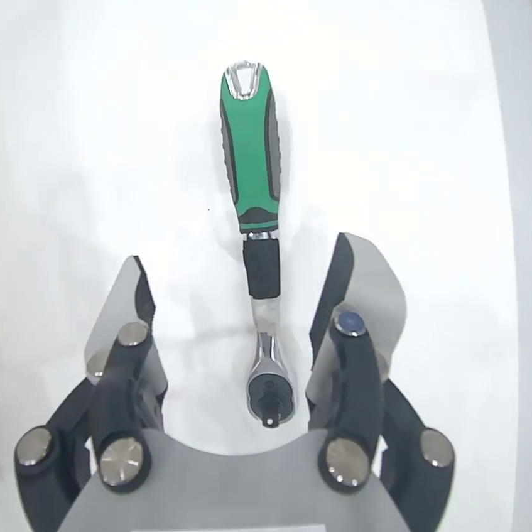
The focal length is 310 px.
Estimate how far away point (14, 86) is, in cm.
19.3
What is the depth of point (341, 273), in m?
0.099
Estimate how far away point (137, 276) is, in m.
0.105
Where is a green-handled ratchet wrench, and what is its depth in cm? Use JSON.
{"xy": [250, 143], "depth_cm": 14.7}
